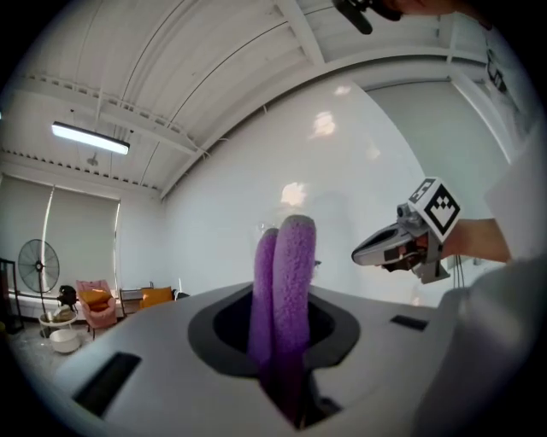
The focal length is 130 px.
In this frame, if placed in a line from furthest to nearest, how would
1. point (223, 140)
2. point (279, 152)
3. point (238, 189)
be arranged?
1. point (223, 140)
2. point (238, 189)
3. point (279, 152)

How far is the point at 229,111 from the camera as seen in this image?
4.363 feet

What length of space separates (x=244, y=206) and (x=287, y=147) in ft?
2.254

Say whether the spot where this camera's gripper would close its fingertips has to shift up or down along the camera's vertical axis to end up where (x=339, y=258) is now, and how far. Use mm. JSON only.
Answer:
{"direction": "down", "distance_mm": 200}

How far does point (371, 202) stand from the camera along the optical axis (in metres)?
0.686

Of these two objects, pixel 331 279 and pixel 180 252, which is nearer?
pixel 331 279

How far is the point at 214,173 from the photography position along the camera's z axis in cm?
163.9

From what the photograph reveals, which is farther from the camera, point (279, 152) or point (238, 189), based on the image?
point (238, 189)

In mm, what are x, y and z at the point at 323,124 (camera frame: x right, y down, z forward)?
(428, -804, 911)

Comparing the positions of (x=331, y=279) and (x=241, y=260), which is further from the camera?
(x=241, y=260)

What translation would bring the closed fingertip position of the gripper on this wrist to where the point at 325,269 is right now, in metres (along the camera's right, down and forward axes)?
(0.335, 0.283, 0.673)

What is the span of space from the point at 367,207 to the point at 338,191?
0.220 metres

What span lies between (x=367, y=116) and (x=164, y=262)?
13.157 feet

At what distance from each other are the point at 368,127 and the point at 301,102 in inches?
29.57

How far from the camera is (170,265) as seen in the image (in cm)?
217.6

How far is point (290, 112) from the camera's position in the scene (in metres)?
1.112

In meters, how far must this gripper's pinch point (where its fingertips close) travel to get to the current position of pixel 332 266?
0.795

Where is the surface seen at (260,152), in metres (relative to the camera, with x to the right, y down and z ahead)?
(-0.132, -0.682, 1.236)

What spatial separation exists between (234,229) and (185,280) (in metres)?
1.444

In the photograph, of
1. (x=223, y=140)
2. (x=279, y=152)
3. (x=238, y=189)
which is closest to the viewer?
(x=279, y=152)

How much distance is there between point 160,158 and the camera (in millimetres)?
1752

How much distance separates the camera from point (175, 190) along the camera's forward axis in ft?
8.073

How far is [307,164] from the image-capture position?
949mm

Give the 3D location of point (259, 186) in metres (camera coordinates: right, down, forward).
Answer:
(-0.127, -0.298, 1.171)

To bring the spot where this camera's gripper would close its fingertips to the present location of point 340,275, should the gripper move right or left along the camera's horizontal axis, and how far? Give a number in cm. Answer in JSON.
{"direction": "right", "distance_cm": 42.0}

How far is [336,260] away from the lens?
0.755m

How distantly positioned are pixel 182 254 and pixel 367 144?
8.958 feet
